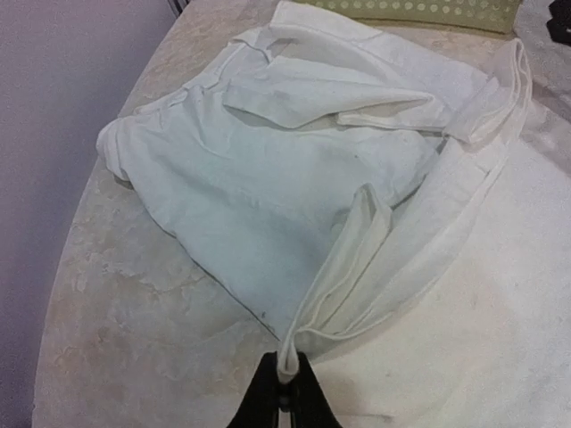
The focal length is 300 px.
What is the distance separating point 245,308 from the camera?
0.188 m

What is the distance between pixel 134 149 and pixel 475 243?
0.889 ft

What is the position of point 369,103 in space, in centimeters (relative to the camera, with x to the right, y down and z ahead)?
(6.5, -7.9, 21.2)

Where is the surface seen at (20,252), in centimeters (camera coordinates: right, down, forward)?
(-27.1, 4.5, 23.1)

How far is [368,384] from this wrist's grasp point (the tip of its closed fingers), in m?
0.077

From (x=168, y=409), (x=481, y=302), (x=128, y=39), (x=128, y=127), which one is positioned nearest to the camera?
(x=481, y=302)

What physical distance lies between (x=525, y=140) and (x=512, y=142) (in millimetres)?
15

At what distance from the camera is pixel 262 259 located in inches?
7.60

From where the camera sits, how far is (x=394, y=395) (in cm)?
13.4

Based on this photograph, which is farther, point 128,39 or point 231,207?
point 128,39

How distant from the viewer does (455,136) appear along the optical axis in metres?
0.186

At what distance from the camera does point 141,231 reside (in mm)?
234

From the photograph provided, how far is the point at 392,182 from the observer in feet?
0.638

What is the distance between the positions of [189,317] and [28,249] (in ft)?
0.694

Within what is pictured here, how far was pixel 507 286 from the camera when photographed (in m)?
0.145

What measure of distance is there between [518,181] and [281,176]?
0.175m

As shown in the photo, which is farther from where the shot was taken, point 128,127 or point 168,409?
point 128,127

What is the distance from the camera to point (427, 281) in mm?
152

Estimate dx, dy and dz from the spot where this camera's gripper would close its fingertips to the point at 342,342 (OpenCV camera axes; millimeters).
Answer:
(30, 16, 52)

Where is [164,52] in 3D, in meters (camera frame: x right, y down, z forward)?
(-0.167, -0.221, 0.366)

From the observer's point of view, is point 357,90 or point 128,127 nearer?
point 357,90

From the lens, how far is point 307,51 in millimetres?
274

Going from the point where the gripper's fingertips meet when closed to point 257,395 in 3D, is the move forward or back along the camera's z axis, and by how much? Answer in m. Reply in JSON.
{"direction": "back", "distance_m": 0.024}

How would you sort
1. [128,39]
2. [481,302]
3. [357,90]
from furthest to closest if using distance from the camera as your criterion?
[128,39] → [357,90] → [481,302]

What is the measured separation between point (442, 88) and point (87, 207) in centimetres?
35.1

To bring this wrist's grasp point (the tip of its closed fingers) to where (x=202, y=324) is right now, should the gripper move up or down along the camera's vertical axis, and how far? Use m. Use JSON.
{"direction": "down", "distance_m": 0.024}

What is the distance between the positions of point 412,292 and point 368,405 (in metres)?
0.067
